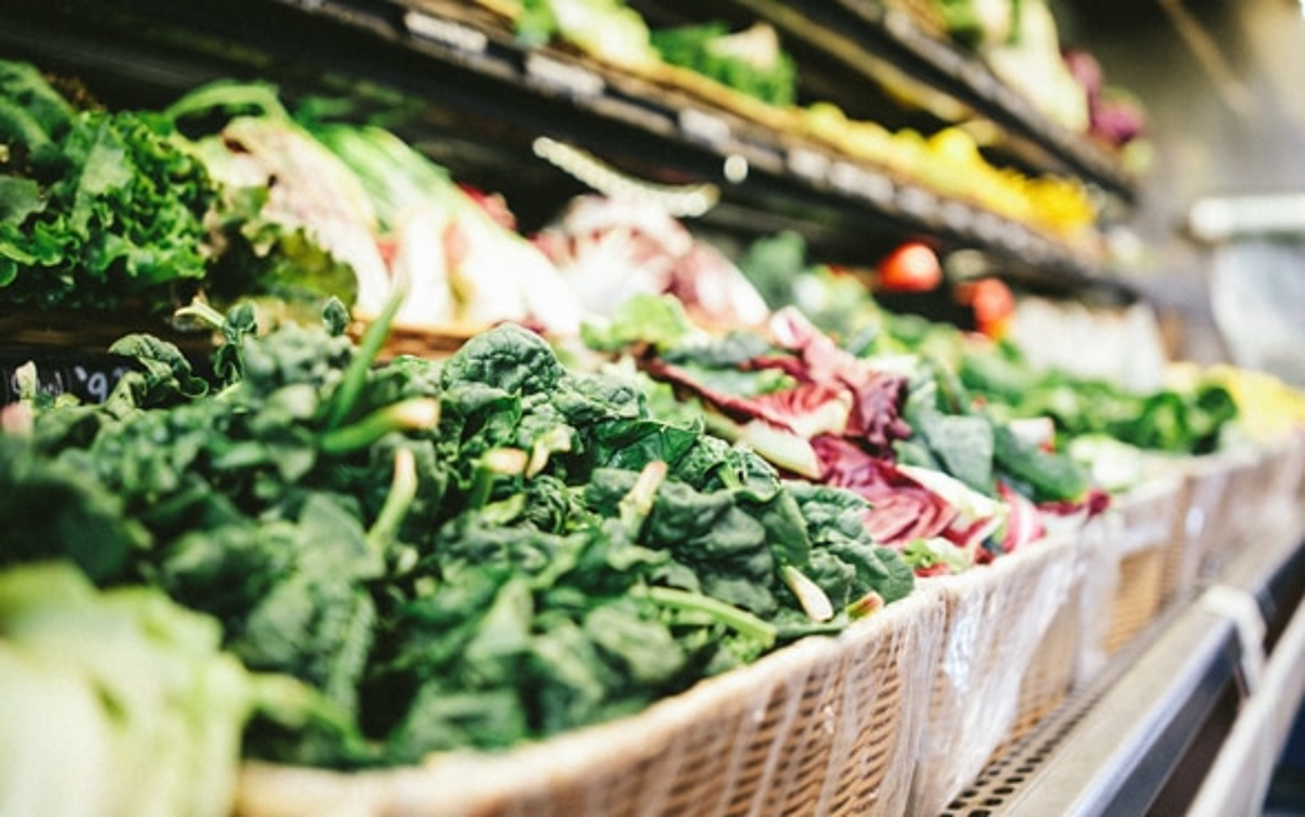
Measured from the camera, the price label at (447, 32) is 44.8 inches away.
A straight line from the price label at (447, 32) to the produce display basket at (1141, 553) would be 28.5 inches long.
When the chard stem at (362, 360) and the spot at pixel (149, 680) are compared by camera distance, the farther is the chard stem at (362, 360).
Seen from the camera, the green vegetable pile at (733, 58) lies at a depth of 62.5 inches.
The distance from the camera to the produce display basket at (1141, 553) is 52.2 inches.
